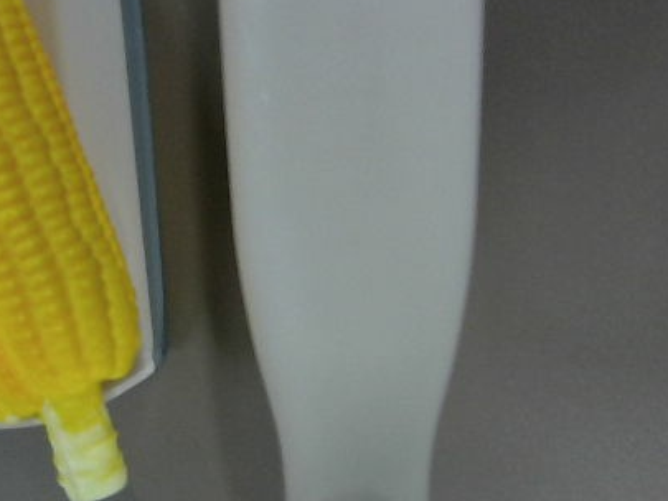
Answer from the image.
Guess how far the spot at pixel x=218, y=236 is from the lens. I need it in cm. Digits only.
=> 21.8
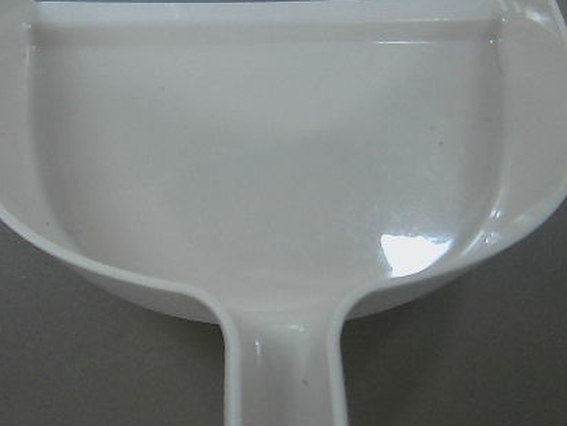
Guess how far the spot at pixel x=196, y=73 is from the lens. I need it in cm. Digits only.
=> 28.0
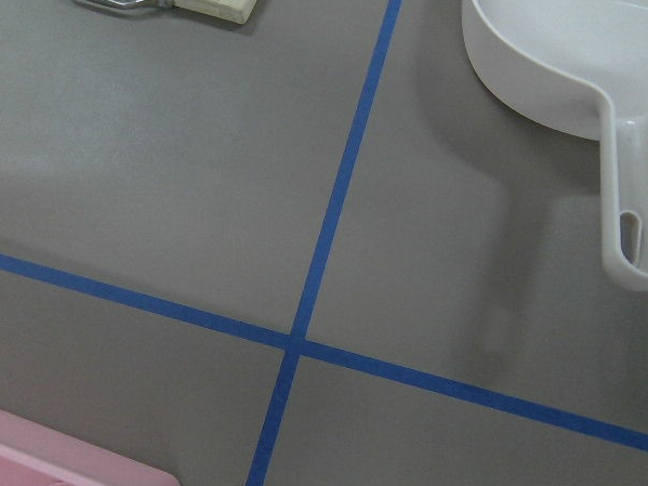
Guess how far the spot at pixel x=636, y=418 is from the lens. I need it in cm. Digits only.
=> 30.0
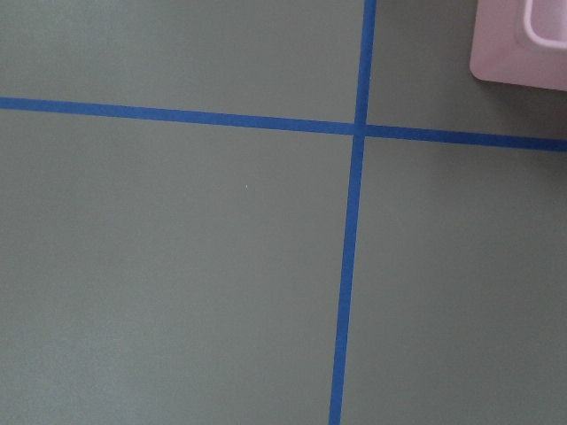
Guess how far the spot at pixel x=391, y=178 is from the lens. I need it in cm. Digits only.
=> 34.1
